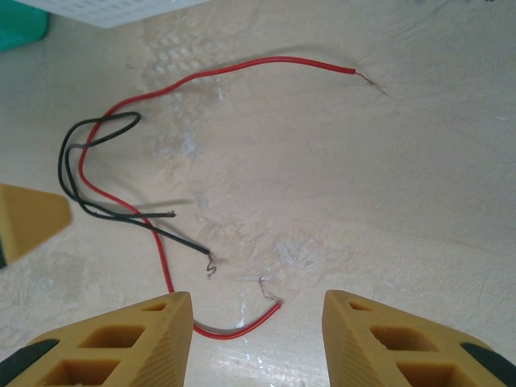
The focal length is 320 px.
For alignment with the teal basket seen at (x=24, y=23), the direction of travel is left.
Measured against the claw, the white perforated plastic basket seen at (x=106, y=14) lies left.
In the pointing direction, the distance still to close between the jaws and the teal basket seen at (x=24, y=23) is 255 mm.
